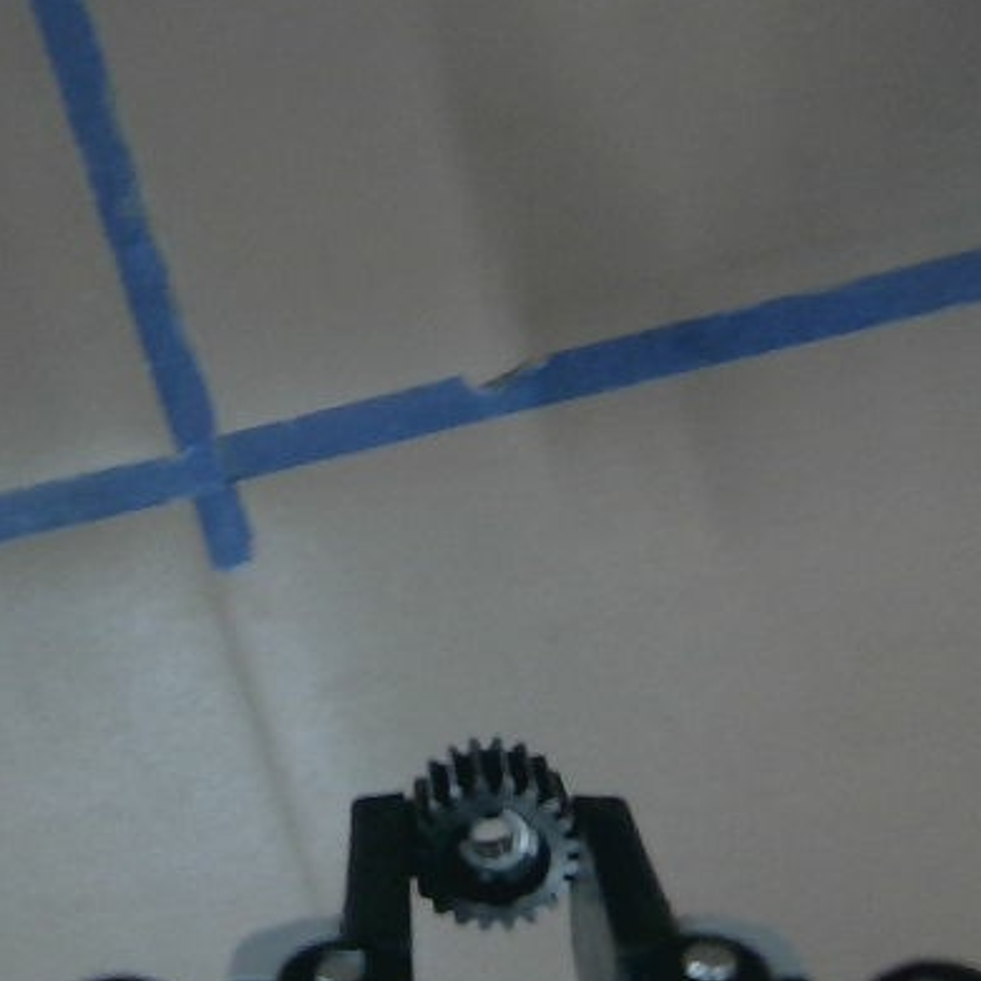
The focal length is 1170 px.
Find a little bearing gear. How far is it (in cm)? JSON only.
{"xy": [501, 851], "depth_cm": 14.2}
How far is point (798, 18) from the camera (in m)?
0.211
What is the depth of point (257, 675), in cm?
24.7
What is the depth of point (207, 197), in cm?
22.2
